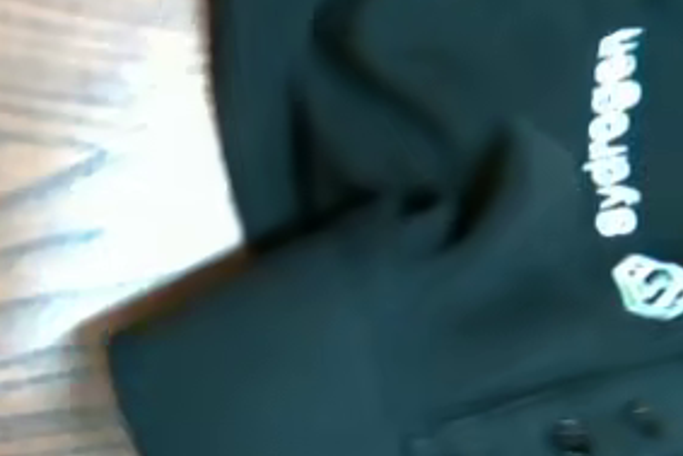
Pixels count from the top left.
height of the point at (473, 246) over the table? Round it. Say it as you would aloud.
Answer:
three centimetres
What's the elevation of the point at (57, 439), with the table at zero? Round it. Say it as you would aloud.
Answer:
zero centimetres
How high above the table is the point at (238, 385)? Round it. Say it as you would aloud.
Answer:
three centimetres
